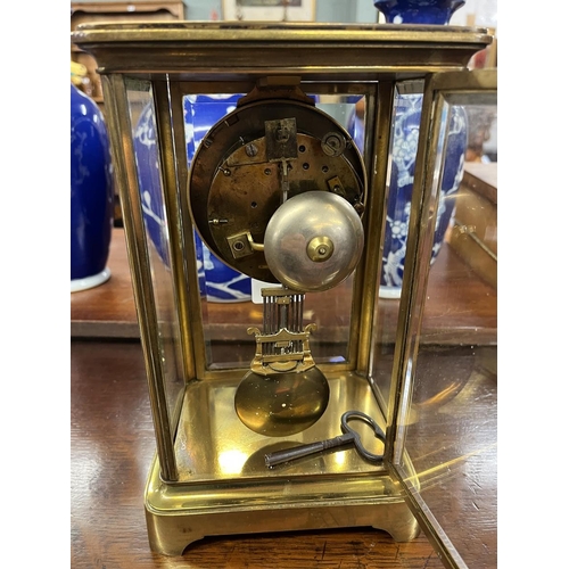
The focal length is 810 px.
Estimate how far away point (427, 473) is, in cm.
50.2
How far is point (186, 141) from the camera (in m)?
0.548
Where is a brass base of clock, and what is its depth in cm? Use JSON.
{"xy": [263, 491], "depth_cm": 49.8}
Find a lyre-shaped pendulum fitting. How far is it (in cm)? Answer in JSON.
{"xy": [282, 371], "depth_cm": 51.6}
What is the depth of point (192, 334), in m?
0.598
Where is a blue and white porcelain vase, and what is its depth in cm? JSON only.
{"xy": [89, 192], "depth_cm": 72.9}
